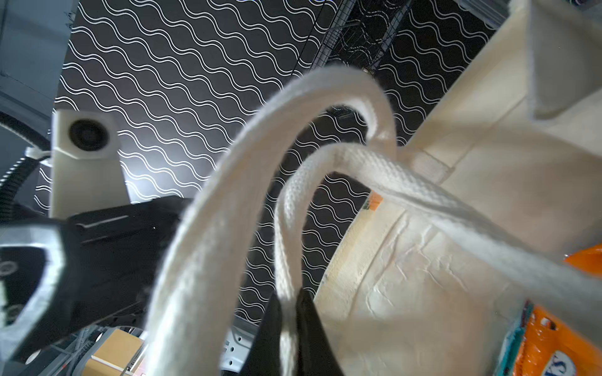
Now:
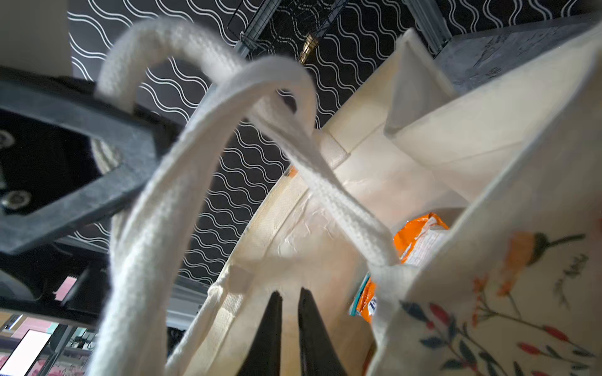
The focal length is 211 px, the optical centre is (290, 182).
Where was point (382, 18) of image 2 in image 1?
[441, 32]
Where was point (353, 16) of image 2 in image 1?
[407, 41]
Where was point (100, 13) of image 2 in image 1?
[194, 103]
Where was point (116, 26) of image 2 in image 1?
[204, 109]
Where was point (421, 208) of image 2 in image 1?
[588, 231]
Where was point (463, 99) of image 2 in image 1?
out of view
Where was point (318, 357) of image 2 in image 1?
on the gripper
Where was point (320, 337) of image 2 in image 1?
on the gripper
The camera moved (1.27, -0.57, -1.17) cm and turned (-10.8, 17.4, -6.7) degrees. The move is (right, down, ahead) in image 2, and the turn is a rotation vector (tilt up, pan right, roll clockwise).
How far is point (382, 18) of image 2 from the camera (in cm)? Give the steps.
Match in image 1: (441, 32)
Lens distortion: small, but non-square pixels can throw off triangulation
Depth ~ 54.7 cm
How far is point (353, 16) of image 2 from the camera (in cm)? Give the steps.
Match in image 1: (407, 41)
Lens distortion: small, but non-square pixels can throw off triangulation
Depth ~ 52.9 cm
